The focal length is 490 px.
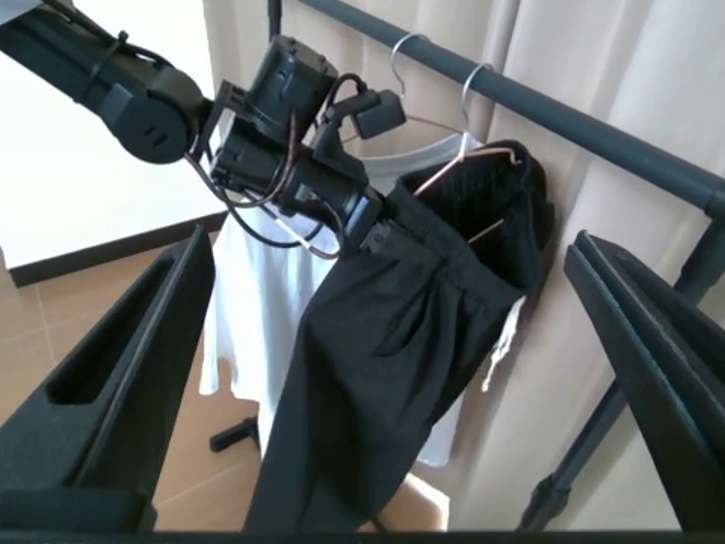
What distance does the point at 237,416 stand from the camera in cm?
152.6

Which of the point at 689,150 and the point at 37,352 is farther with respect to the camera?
the point at 37,352

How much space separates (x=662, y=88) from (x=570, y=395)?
49.8 centimetres

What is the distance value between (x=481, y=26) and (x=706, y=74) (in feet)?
1.008

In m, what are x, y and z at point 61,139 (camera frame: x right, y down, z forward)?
(-1.015, -0.446, 1.610)

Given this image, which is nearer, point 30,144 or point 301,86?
point 301,86

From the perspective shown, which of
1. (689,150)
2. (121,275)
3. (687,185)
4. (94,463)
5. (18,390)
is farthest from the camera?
(121,275)

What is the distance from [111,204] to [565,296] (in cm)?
168.7

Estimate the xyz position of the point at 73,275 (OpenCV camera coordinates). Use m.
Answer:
(-1.105, 0.013, 1.832)

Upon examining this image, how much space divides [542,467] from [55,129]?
173.0 centimetres

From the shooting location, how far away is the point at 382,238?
0.443 meters

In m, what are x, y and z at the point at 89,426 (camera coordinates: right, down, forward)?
(-0.047, 0.027, 0.082)

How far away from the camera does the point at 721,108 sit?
1.612 feet

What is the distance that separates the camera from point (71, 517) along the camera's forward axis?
6.9 cm

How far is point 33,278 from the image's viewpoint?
1790mm

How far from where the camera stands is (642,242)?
618 millimetres

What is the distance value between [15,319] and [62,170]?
0.538m

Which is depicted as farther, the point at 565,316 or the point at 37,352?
the point at 37,352

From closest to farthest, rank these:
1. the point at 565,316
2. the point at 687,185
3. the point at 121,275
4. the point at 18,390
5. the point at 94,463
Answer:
the point at 94,463 < the point at 687,185 < the point at 565,316 < the point at 18,390 < the point at 121,275

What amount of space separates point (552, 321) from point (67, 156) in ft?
5.418

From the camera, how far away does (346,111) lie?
0.389 meters

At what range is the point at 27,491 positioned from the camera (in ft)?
0.232

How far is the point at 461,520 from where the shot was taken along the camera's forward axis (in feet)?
4.086
